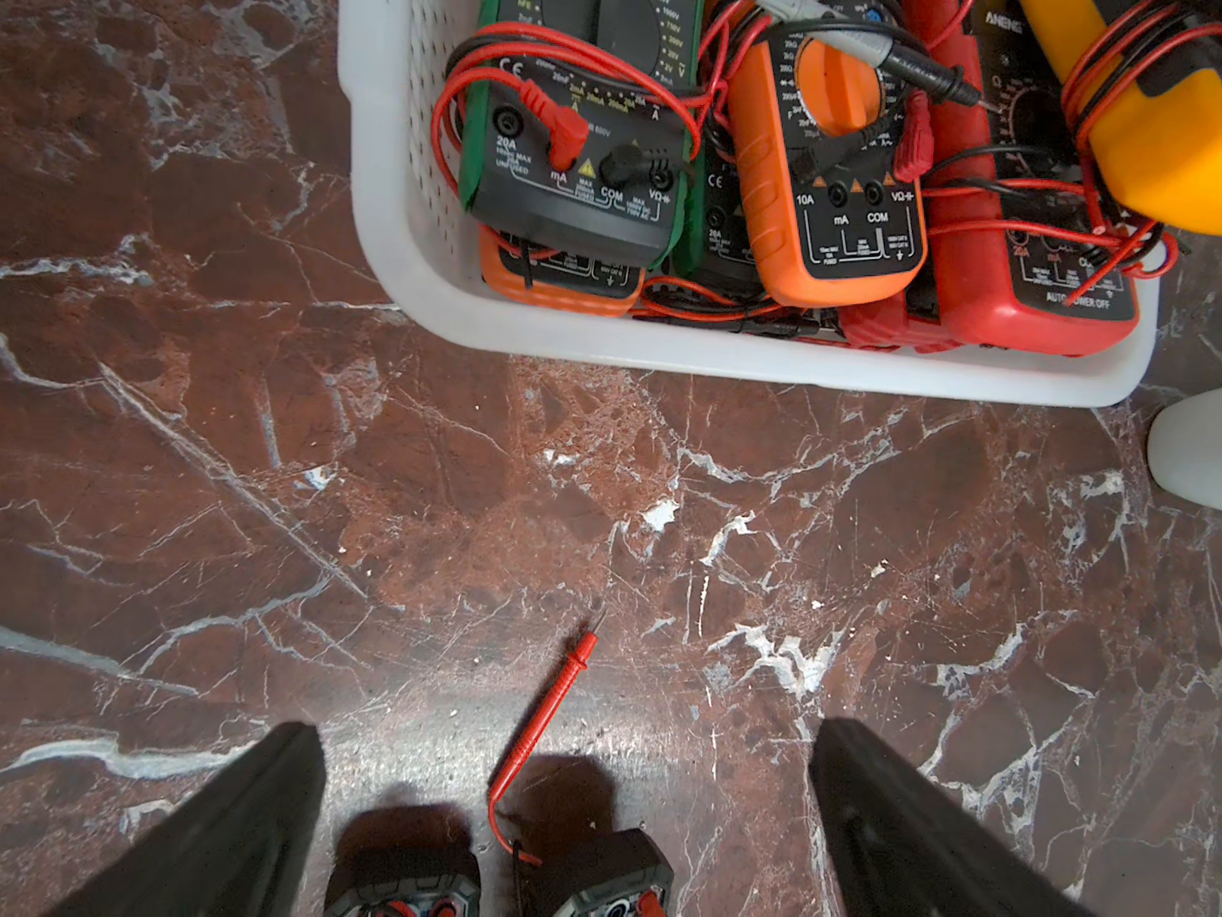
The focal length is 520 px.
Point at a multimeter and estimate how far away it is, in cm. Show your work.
Position in the image: (816, 109)
Endpoints: (741, 175), (894, 152)
Apparent span = sqrt((894 - 741)^2 + (175 - 152)^2) = 155 px
True span ≈ 6.8 cm
Depth = focal length * true span / apparent span = 520 * 6.8 / 155 = 22.8 cm
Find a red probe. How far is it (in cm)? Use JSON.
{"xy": [577, 660], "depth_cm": 25.9}
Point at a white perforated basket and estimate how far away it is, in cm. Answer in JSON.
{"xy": [399, 36], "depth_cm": 14.3}
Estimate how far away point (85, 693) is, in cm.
20.8
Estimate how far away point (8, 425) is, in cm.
20.0
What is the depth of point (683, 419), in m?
0.287
